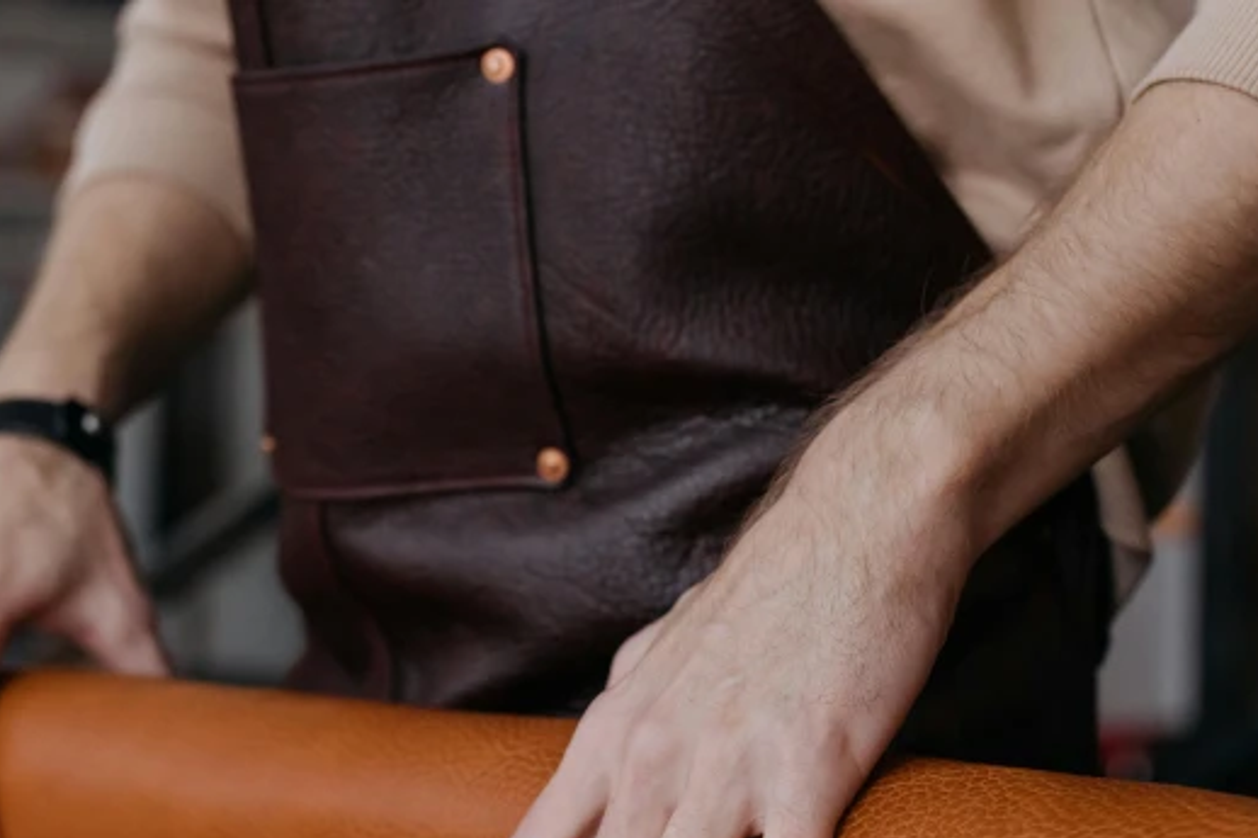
How far is the apron chest pocket from me, looking through this camera? Reply in plain English.
=> That's 4.2 ft.
In terms of distance from the camera, by what margin does the black wristwatch near (44, 428) exceed point (1074, 282)? Reply in plain English.
=> The black wristwatch near (44, 428) is farther by 1.0 ft.
What's the depth to point (401, 326)? Reply in plain English.
=> That's 4.2 ft.
how far away is point (159, 168) from the camera in this shot
Reply in plain English.
=> That's 4.9 ft.
how far is point (401, 326) from the black wristwatch near (44, 428) in real life
Reply in plain English.
=> That's roughly 0.6 ft.
At what distance from the camera does point (304, 382) appear? Reply in plain English.
=> I'd estimate 4.3 ft.
how far away is the apron chest pocket near (397, 275) from point (159, 168)
Reply in plain English.
=> ~0.8 ft
